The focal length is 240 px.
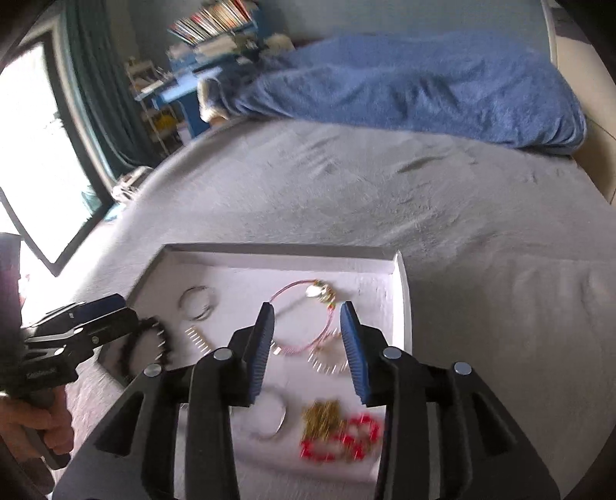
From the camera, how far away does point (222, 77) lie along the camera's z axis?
0.687m

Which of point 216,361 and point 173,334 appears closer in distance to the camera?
point 216,361

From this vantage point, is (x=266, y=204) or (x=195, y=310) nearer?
(x=195, y=310)

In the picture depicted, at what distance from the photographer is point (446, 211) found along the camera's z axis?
28.0cm

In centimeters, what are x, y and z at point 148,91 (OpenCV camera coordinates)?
(-95.4, -98.3, 95.2)

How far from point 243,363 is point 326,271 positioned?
172mm

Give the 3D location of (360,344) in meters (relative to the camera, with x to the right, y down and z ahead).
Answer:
(0.022, 0.036, 0.086)

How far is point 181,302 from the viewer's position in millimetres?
252

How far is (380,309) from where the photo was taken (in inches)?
7.88

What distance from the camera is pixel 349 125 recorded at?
631 millimetres

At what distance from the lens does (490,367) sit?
0.452ft

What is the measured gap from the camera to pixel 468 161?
37.6 centimetres

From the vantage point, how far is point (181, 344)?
8.31 inches

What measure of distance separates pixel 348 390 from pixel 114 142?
2027 millimetres

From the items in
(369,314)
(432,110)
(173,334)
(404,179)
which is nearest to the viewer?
(369,314)

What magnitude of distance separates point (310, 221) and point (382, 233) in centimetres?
9.5

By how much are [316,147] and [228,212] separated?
261 millimetres
